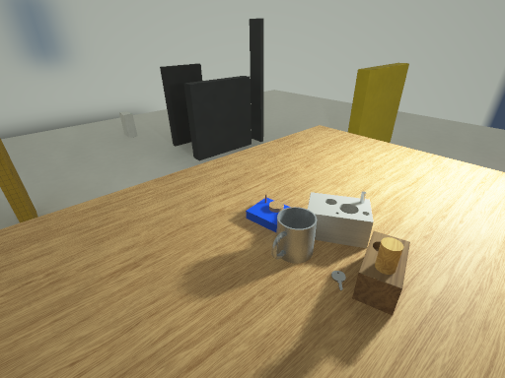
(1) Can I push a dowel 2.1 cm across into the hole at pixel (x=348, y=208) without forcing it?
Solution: Yes.
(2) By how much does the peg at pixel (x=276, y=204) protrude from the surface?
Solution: 1.1 cm.
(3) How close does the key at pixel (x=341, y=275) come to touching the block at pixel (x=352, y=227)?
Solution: 8.4 cm.
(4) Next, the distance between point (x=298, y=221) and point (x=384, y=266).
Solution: 19.6 cm.
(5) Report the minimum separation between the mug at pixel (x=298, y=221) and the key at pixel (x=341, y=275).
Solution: 5.2 cm.
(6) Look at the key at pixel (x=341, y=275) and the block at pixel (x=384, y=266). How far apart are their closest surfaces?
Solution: 1.9 cm.
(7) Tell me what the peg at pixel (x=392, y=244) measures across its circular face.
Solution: 3.2 cm.
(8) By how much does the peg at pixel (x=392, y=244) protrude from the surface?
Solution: 5.0 cm.
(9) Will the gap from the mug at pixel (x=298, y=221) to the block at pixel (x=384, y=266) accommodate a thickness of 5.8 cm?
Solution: Yes.
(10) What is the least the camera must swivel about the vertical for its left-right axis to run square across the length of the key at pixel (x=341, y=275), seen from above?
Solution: 9°.
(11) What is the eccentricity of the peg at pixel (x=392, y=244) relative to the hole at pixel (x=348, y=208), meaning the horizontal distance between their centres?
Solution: 16.5 cm.
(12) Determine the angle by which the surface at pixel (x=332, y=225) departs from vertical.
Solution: 0°.
